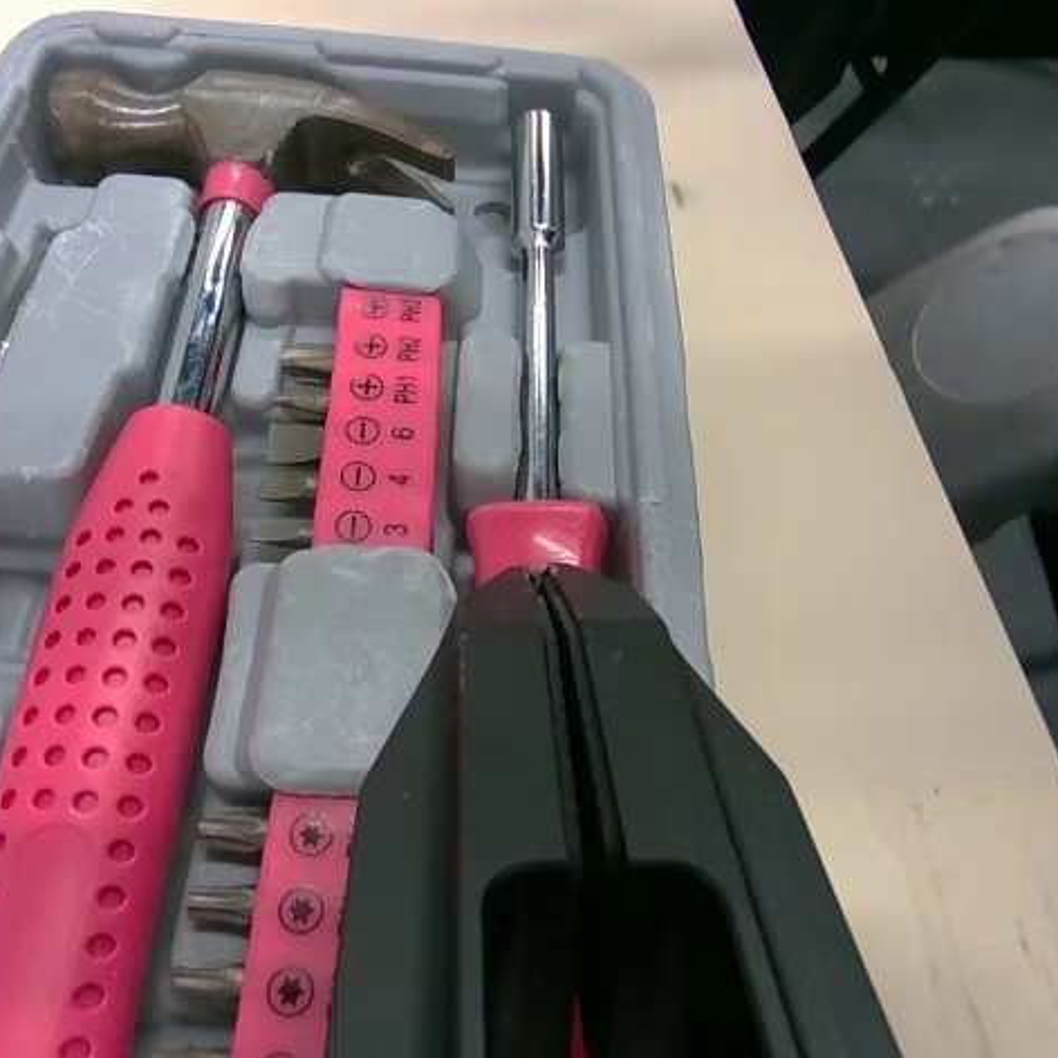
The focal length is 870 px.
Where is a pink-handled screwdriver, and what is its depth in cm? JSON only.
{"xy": [84, 810], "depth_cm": 9.7}
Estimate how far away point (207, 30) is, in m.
0.162
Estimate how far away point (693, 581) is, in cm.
11.6
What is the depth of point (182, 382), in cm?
13.3
